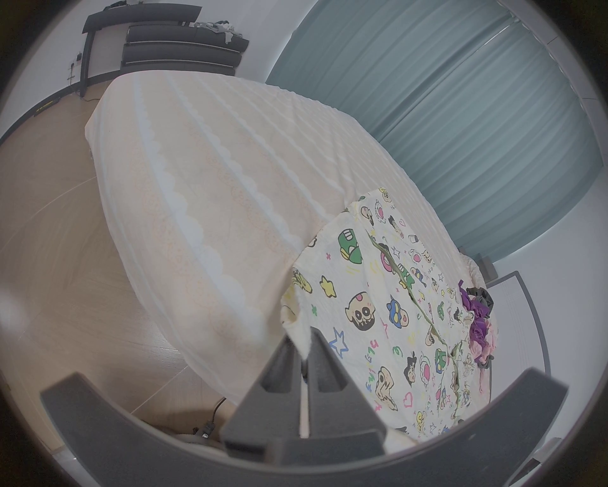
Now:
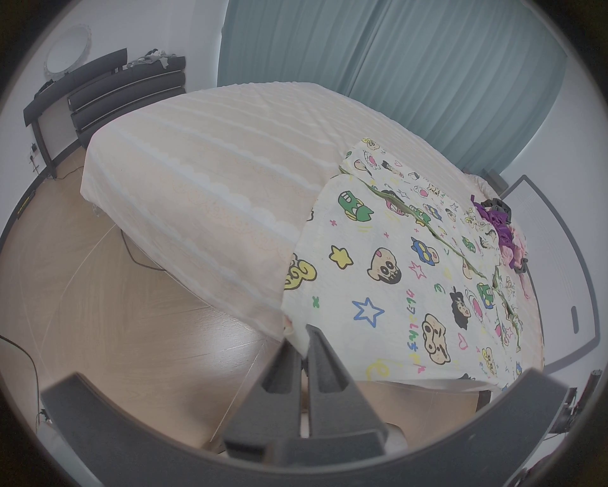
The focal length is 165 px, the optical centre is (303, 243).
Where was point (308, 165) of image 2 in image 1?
[299, 206]
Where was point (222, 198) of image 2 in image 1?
[174, 216]
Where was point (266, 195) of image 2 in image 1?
[226, 231]
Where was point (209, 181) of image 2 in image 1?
[172, 188]
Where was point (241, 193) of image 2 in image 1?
[198, 218]
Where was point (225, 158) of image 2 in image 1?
[208, 164]
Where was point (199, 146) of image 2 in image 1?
[190, 138]
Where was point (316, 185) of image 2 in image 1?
[296, 236]
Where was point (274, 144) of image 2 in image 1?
[274, 166]
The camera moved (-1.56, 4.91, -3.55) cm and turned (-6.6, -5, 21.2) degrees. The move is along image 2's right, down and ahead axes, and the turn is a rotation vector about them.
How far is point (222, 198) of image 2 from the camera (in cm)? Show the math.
Same point in image 1: (174, 216)
Lens distortion: too large to triangulate
Estimated depth ≈ 15.7 cm
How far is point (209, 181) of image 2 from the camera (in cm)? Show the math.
Same point in image 1: (172, 188)
Lens distortion: too large to triangulate
Estimated depth ≈ 16.2 cm
